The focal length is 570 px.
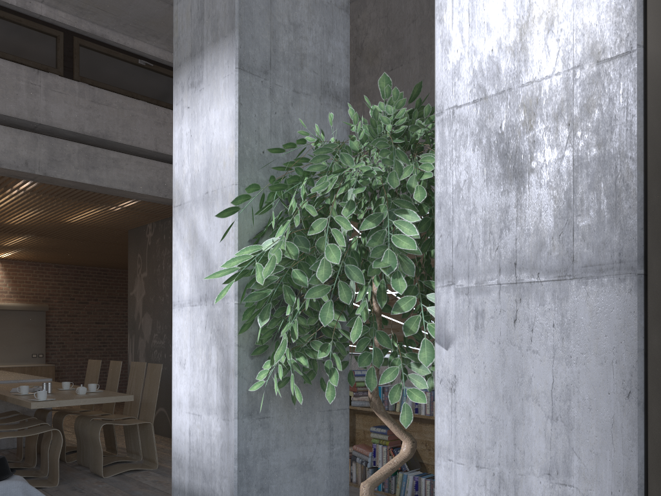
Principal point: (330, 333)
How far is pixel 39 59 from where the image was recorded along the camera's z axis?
624cm

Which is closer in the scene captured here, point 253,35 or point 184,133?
point 253,35

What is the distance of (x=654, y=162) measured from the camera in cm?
89

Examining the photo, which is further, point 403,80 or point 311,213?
point 403,80

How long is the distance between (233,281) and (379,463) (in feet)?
14.2

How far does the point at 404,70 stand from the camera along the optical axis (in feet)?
18.4

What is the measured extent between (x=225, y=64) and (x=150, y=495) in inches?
178

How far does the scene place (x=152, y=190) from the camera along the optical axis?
23.1 ft

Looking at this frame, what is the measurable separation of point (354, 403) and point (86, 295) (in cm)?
1080

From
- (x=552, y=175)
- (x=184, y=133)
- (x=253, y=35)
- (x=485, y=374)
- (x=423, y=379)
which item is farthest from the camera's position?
(x=184, y=133)

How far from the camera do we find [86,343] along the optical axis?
14.2m

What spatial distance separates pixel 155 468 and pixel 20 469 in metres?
1.52

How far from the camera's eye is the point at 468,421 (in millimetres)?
1136

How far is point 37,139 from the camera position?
6.13 metres

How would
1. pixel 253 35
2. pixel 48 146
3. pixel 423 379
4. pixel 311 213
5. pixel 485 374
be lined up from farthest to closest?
1. pixel 48 146
2. pixel 253 35
3. pixel 311 213
4. pixel 423 379
5. pixel 485 374

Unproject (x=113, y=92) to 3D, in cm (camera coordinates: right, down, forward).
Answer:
(-257, -285, 671)

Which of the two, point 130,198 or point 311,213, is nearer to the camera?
point 311,213

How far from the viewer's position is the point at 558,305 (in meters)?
1.00

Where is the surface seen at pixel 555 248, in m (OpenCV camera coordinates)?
(0.40, -0.15, 1.01)

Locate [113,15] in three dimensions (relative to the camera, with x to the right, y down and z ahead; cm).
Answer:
(-245, -359, 640)

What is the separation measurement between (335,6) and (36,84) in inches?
213

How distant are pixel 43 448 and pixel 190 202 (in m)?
5.34

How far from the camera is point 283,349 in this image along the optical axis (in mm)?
1345
